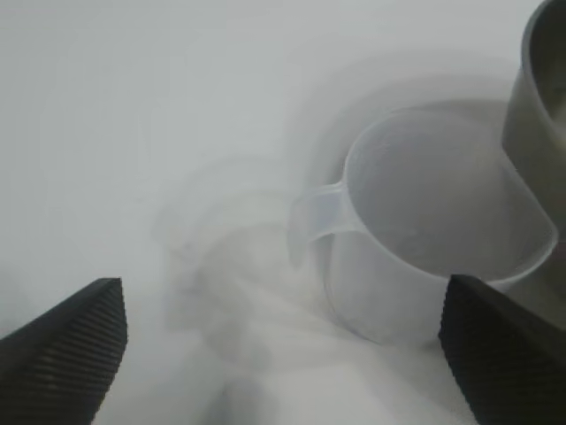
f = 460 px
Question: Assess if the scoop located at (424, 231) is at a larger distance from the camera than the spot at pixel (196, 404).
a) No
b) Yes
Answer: b

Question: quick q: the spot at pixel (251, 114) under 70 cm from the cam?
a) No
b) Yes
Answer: b

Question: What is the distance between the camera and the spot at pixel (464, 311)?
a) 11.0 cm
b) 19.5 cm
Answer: a

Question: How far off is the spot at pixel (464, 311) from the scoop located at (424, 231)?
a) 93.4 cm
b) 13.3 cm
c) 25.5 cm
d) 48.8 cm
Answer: b

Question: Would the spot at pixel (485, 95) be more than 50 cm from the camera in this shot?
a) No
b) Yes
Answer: a

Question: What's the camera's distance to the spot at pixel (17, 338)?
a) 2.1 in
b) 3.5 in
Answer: b

